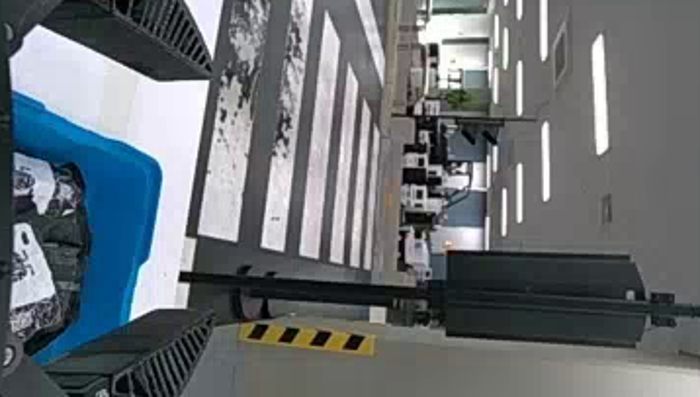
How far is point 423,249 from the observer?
9694 millimetres

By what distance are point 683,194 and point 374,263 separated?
4.763 meters

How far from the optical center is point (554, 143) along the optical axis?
6.200 meters

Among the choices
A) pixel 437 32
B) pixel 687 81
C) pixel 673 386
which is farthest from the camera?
pixel 437 32

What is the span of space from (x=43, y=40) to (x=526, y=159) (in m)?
8.246

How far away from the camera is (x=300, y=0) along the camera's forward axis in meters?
3.201

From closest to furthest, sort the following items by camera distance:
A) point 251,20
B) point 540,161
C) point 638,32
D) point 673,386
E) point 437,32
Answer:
point 673,386
point 251,20
point 638,32
point 540,161
point 437,32

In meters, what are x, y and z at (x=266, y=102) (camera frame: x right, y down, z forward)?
(-0.527, -0.612, 2.725)

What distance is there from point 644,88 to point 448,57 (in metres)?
6.671

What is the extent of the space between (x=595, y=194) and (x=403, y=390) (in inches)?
131.17

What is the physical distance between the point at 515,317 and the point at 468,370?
742mm

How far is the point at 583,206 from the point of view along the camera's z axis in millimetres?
4730

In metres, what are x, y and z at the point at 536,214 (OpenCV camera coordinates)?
(3.234, 0.272, 7.203)

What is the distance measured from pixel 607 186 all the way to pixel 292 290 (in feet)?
12.028

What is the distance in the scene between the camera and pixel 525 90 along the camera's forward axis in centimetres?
820.3

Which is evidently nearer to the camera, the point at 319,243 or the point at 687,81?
the point at 687,81

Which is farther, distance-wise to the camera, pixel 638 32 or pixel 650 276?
pixel 638 32

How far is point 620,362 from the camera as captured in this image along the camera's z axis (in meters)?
2.107

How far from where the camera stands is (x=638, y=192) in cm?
339.7

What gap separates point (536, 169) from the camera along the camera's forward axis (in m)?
7.110

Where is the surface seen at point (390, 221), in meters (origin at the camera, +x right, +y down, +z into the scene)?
(0.713, 0.414, 7.485)

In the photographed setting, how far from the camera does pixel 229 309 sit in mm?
2410

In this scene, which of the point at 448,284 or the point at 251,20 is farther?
the point at 251,20
